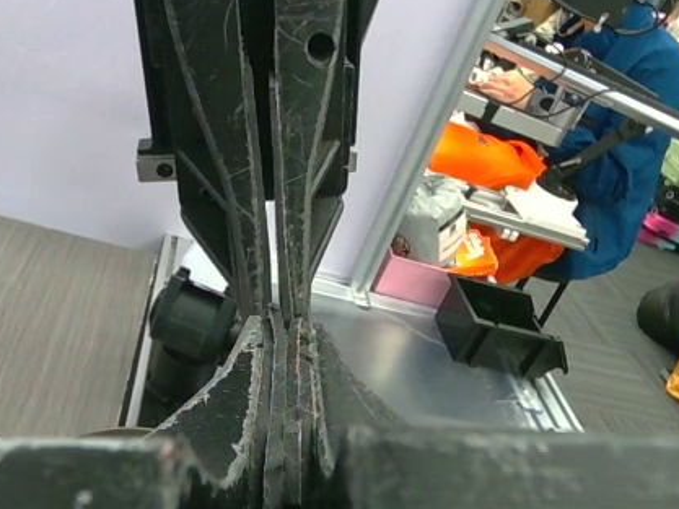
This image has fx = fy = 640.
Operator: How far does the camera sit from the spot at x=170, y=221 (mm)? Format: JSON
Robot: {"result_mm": 886}
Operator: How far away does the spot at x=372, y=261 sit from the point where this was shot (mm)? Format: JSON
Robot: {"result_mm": 945}
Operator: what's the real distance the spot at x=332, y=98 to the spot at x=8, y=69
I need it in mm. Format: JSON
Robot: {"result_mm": 715}
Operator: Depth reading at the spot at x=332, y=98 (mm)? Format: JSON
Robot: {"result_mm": 179}
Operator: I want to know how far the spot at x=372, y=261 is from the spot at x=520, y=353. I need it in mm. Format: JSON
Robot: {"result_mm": 244}
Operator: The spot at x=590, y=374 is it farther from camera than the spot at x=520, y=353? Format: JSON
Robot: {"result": true}
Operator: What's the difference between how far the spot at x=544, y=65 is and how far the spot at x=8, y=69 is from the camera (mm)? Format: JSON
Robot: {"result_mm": 144}
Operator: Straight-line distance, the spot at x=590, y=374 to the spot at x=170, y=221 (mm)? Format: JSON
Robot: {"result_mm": 2290}
